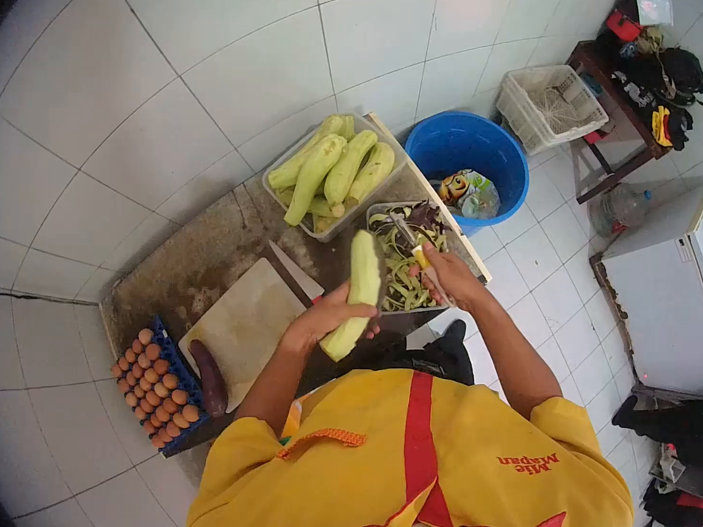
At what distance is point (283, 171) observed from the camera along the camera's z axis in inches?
22.11

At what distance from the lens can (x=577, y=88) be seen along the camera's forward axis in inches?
34.71

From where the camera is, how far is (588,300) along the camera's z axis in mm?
1254

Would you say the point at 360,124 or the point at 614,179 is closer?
the point at 360,124

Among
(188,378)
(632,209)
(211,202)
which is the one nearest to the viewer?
(188,378)

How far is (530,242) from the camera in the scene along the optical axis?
134.8 cm

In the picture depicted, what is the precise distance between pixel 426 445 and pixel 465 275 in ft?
0.86

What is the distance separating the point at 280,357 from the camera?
42.4 centimetres

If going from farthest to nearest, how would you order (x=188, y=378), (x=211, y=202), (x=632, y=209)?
(x=632, y=209), (x=211, y=202), (x=188, y=378)

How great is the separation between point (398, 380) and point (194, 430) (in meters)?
0.55

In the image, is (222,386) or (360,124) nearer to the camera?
(222,386)

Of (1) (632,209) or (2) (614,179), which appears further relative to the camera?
(2) (614,179)

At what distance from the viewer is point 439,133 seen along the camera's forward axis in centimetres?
101.9

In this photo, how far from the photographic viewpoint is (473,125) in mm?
956

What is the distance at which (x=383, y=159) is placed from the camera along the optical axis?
1.935 feet

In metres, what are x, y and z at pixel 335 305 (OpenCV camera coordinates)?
(-0.026, 0.065, 0.454)

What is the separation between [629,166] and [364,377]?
5.932 feet

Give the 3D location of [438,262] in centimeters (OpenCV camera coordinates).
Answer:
(13.7, -0.2, 45.0)

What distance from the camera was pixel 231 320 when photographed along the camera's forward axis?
64.5 cm

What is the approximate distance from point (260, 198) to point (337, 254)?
0.831 feet

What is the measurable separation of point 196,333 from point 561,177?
1.94 m

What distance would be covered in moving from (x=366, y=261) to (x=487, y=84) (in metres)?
1.00

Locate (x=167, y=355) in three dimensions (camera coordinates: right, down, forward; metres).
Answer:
(-0.470, 0.227, 0.604)
